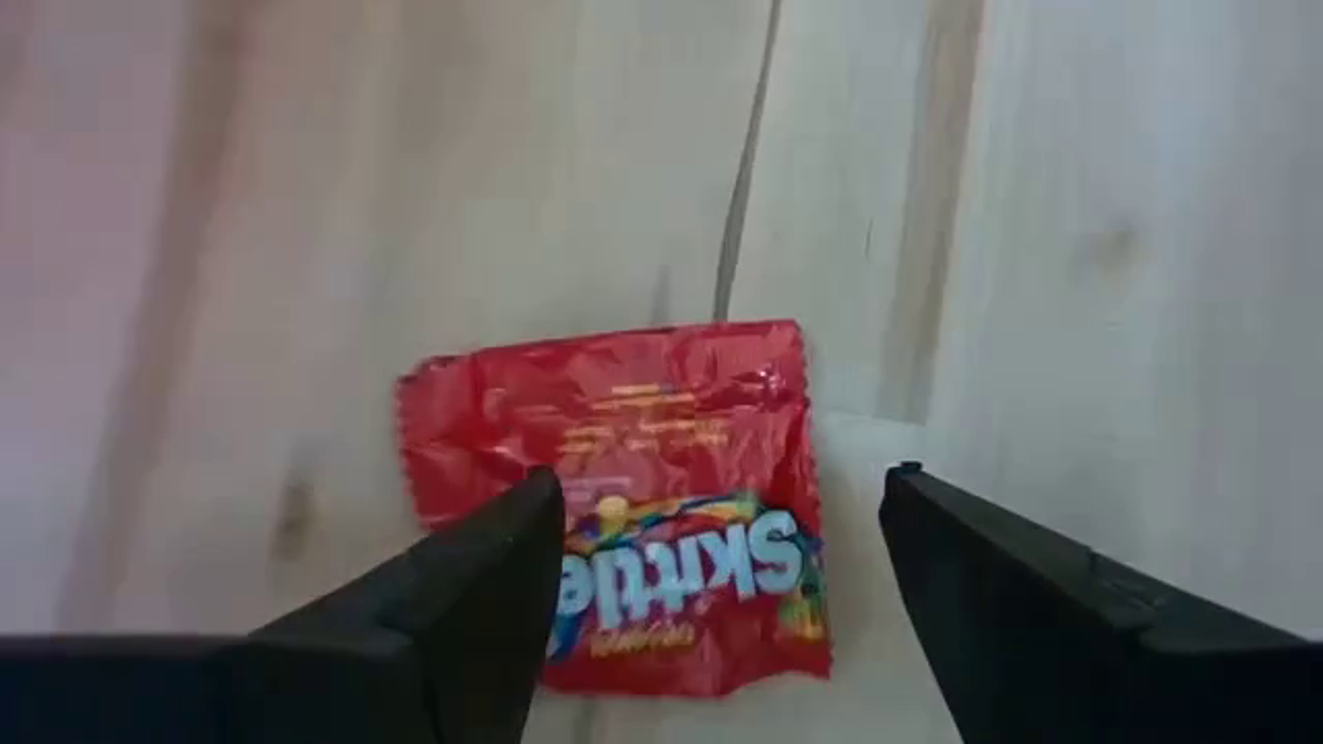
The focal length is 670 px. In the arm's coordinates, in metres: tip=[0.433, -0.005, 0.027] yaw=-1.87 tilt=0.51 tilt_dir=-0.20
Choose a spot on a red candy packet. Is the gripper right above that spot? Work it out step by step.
Red candy packet: pixel (658, 412)
Spot straight below the gripper: (726, 493)
Error right in the image ≈ -0.014 m
Error up in the image ≈ 0.017 m
Image right, in the arm's axes = (cos(yaw), sin(yaw)) = (cos(-1.87), sin(-1.87)) = (-0.295, -0.956)
Image up, in the arm's axes = (-sin(yaw), cos(yaw)) = (0.956, -0.295)
Move = error right × image right + error up × image up = -0.014 × (-0.295, -0.956) + 0.017 × (0.956, -0.295) = (0.020, 0.008) m
Goal = tip + move = (0.433, -0.005) + (0.020, 0.008) = (0.453, 0.003) m
Length of the move = √(0.020² + 0.008²) = 0.022 m
Lined up (within 0.02 m)? 0.022 ≥ 0.02, so no
